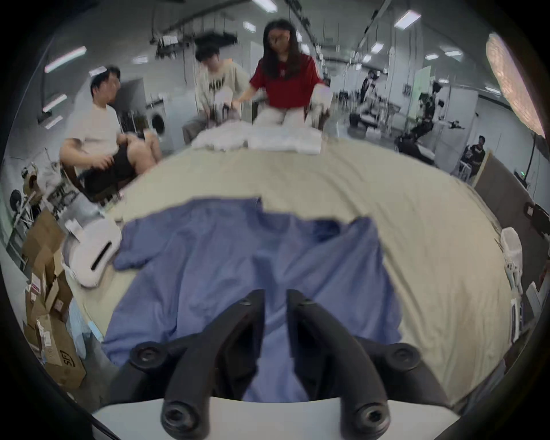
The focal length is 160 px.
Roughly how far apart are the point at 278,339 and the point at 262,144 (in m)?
0.682

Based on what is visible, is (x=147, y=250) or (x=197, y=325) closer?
(x=197, y=325)

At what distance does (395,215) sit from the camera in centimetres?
33.7

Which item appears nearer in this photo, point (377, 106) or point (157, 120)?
point (157, 120)

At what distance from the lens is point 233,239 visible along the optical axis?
27.2 centimetres

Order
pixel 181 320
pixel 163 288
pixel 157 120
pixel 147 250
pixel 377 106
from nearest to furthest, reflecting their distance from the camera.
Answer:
pixel 181 320, pixel 163 288, pixel 147 250, pixel 157 120, pixel 377 106

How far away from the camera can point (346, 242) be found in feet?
0.849

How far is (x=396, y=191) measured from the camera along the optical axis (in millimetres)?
416

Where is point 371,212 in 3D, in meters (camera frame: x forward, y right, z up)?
(0.342, 0.228, 0.020)

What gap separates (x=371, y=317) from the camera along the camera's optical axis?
17.9 cm

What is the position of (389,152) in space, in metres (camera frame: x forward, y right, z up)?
(0.695, 0.619, 0.369)

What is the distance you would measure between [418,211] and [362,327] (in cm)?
39.2

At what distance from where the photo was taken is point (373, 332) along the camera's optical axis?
16.0cm

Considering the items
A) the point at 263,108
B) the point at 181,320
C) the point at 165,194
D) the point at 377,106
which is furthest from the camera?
the point at 377,106

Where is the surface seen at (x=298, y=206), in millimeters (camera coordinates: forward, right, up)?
(350, 51, 31)

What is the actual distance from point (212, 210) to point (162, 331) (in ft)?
0.787

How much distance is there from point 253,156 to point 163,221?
38.1cm

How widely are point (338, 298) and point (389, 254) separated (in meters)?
0.151

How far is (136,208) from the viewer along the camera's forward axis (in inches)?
14.03

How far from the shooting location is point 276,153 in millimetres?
571

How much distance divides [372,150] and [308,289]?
79.0 centimetres

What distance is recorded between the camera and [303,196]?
1.235 ft

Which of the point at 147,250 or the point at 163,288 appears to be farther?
the point at 147,250
